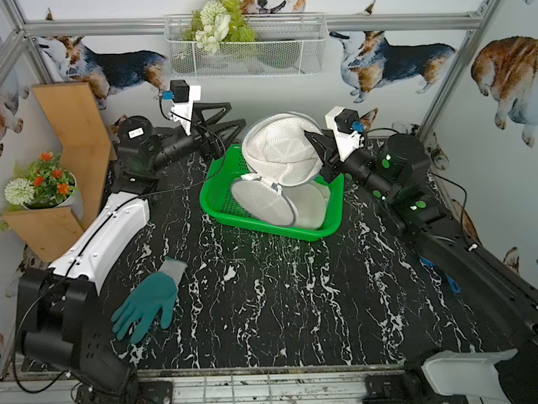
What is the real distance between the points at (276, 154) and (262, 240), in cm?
37.4
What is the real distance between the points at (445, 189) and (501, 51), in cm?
44.1
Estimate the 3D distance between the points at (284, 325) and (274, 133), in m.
0.475
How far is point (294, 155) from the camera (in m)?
0.713
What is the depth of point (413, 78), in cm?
110.5
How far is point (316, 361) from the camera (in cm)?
80.6
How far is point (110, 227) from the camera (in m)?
0.535
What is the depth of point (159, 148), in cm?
62.7
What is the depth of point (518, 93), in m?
0.871
